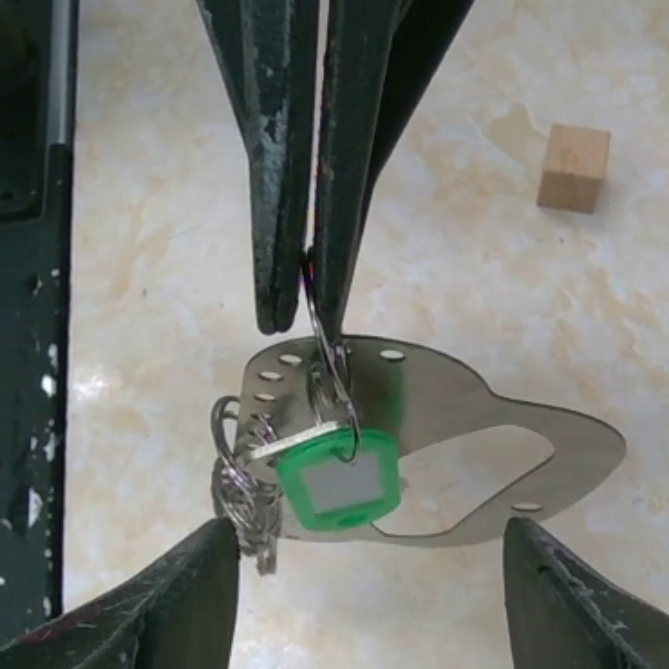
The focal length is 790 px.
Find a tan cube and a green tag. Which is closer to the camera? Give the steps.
Tan cube: at (575, 145), depth ≈ 38.8 cm
Green tag: at (342, 494), depth ≈ 13.9 cm
Compare the depths: 13.9 < 38.8
Answer: green tag
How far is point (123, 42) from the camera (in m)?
0.457
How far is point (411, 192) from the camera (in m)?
0.417
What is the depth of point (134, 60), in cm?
45.2
